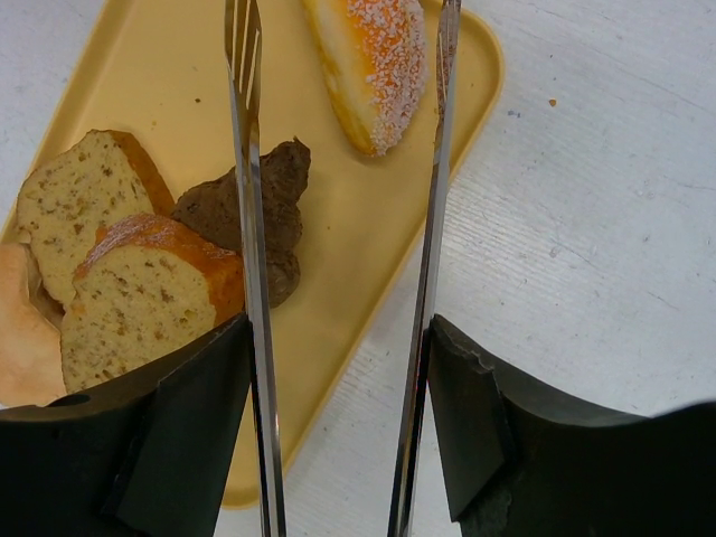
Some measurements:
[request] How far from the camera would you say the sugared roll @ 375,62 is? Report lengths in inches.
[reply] 7.4 inches.
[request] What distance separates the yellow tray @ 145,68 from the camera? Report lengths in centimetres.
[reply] Approximately 25.7 centimetres.
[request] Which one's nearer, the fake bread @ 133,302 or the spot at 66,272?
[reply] The fake bread @ 133,302 is nearer.
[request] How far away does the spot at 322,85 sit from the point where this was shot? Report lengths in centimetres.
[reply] Looks like 24.5 centimetres.
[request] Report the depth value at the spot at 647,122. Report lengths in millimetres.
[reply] That's 227 millimetres.
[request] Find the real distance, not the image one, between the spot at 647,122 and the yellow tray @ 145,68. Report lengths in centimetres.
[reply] I'd say 28.2 centimetres.
